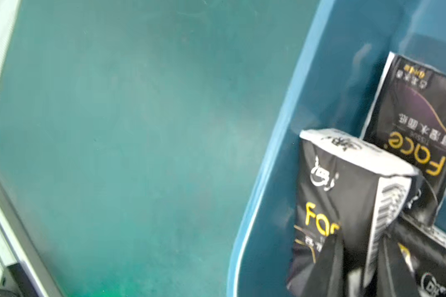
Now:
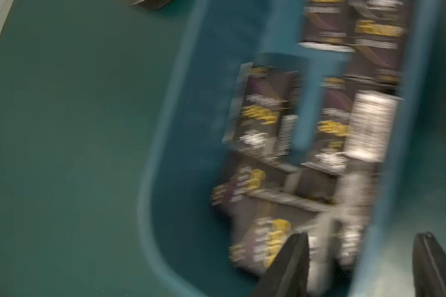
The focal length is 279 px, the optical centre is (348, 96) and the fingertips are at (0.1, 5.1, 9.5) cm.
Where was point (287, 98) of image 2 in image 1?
out of view
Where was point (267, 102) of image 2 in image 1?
[427, 135]
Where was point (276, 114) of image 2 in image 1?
[439, 160]
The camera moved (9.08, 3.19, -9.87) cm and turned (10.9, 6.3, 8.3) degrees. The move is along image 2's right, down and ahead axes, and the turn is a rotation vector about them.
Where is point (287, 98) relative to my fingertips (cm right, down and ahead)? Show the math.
In image 1: out of view, so can't triangulate
Estimated depth ~ 22.2 cm
Right of the camera = (x - centre x) * depth / focal length = (287 - 348) * 22.2 / 279 = -4.9 cm
Down from the camera = (y - centre y) * depth / focal length = (98 - 96) * 22.2 / 279 = 0.2 cm
From the fingertips = (right, down, depth) - fingertips = (-4.9, 0.2, 22.2) - (0.1, 5.1, 9.5) = (-5.0, -4.9, 12.7) cm
Between the fingers? no
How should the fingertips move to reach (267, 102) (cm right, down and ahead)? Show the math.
In image 1: (427, 135)
Lens distortion: small
Without the rotation = (427, 135) rotated by (-10.9, -6.3, -8.3) degrees = (406, 179)
Shift in x = 406 - 267 = 139 px
Pixels from centre = 406 - 348 = 58 px
Depth = (focal length * move right - pixels from centre * move ahead) / shift = (279 * 9.08 - 58 * (-9.87)) / 139 = (2533.32 - (-572.46)) / 139 = 3105.78 / 139 = 22.3 cm
Right of the camera = (x - centre x) * depth / focal length = (267 - 348) * 22.3 / 279 = -6.5 cm
Down from the camera = (y - centre y) * depth / focal length = (102 - 96) * 22.3 / 279 = 0.5 cm
From the fingertips = (right, down, depth) - fingertips = (-6.5, 0.5, 22.3) - (0.1, 5.1, 9.5) = (-6.6, -4.6, 12.8) cm
Between the fingers? no
